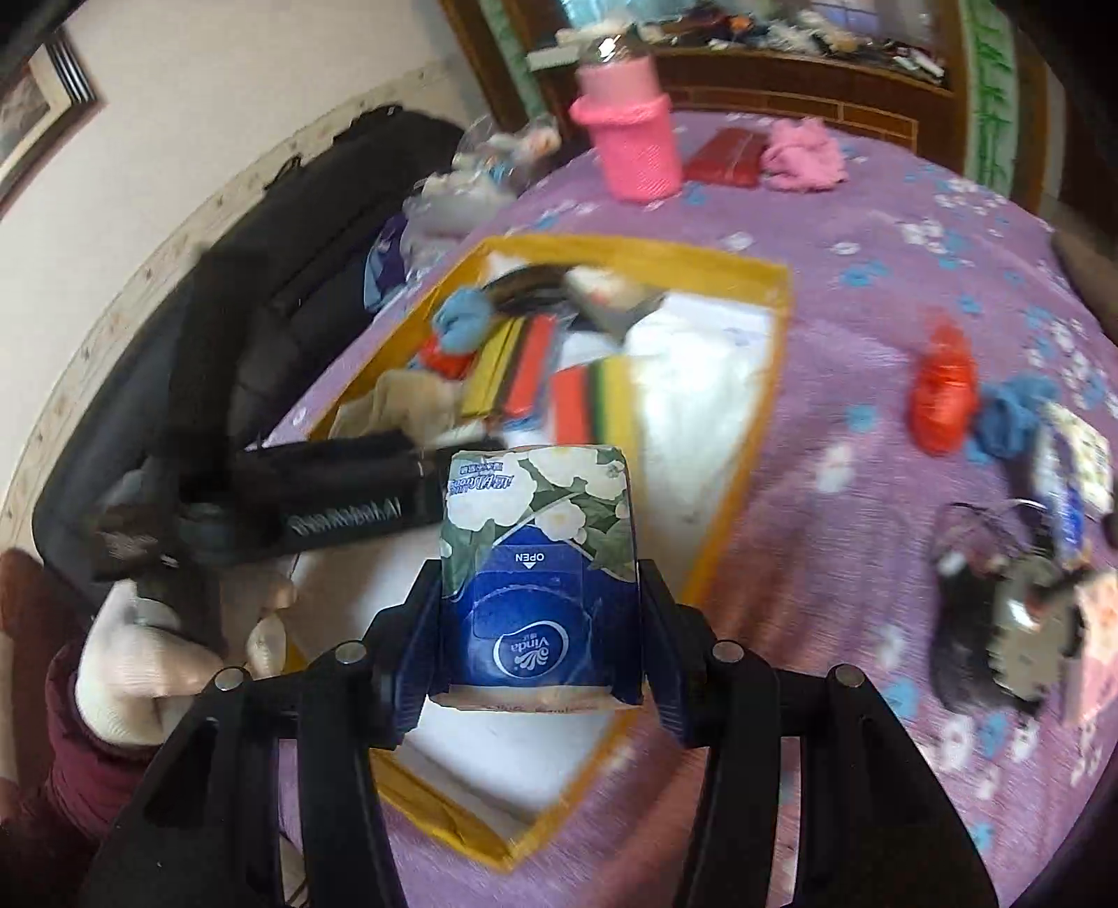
Suppose the picture is spun 180°: on which side of the red pouch does the blue Vinda tissue pack land, left or right?
right
Does the blue Vinda tissue pack fall short of being as close to the camera as the red pouch?
no
Put a dot at the midpoint of the red pouch and the blue Vinda tissue pack: is the blue Vinda tissue pack to the dot's left or right?
left
A horizontal line sweeps up the photo from the bottom edge. Which of the blue Vinda tissue pack or the red pouch does it touch first?
the blue Vinda tissue pack
